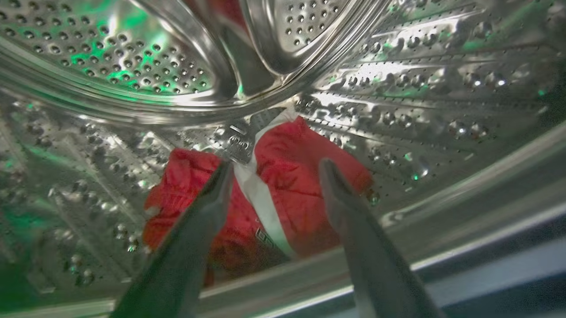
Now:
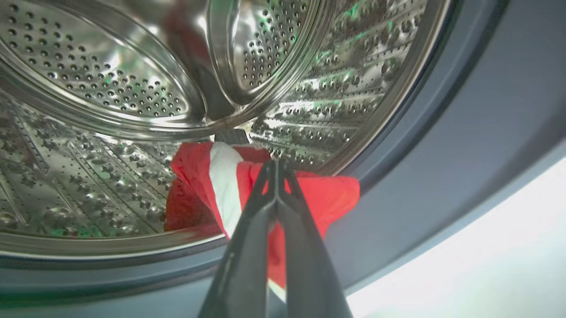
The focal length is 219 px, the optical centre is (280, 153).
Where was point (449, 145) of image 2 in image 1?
out of view
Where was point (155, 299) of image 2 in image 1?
out of view
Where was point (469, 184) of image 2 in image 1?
out of view
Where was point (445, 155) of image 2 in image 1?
out of view
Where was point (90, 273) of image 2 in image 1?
out of view
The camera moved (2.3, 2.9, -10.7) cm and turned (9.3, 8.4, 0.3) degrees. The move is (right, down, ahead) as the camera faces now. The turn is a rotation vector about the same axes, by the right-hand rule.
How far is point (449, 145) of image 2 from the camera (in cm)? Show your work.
Same point in image 1: out of view, so can't triangulate
Depth by eye ~ 13.9 cm
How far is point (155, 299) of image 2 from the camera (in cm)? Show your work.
Same point in image 1: out of view, so can't triangulate
Depth by eye ~ 15.4 cm
